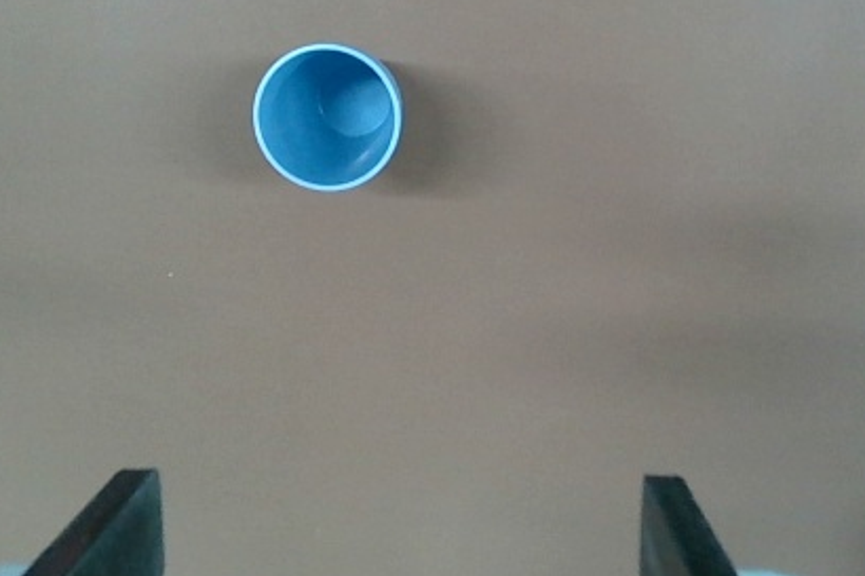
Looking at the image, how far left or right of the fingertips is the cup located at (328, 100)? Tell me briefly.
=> From here, 2.9 inches left.
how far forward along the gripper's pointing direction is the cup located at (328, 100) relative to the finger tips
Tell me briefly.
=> Roughly 15.2 inches ahead of the tips.
